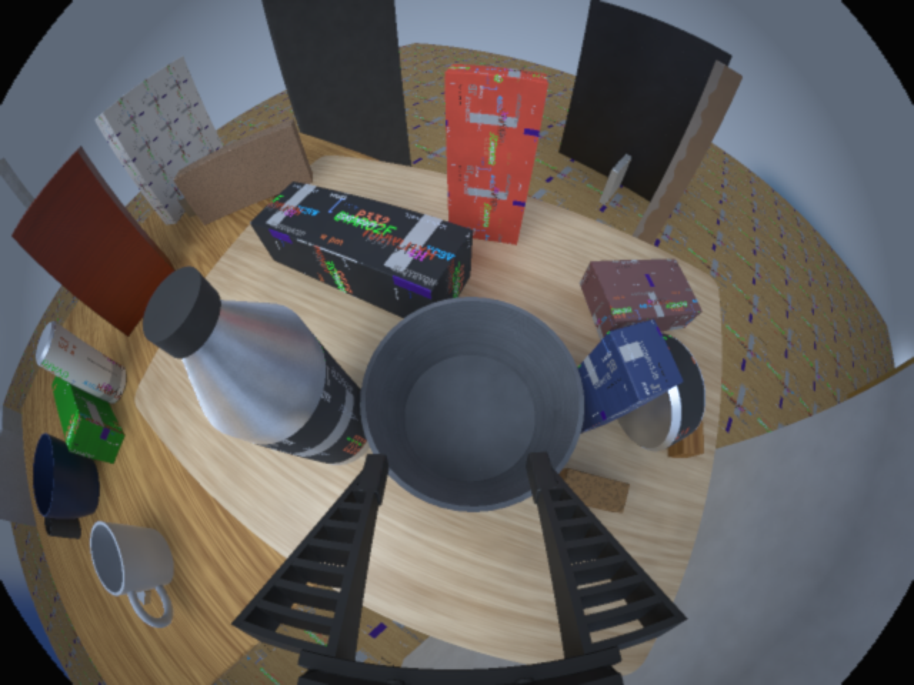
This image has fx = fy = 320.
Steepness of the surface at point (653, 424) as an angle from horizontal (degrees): 90 deg
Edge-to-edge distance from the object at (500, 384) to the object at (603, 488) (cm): 2.3 cm
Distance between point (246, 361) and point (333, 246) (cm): 16.4 cm
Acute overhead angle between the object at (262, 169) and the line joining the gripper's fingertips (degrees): 16 deg
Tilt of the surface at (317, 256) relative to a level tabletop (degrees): 90 deg
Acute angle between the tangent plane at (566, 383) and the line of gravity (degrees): 13 deg
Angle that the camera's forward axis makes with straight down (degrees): 26 deg
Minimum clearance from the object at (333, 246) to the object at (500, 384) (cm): 0.9 cm
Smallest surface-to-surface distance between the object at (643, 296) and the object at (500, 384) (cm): 7.2 cm
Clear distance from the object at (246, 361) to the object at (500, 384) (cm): 0.4 cm
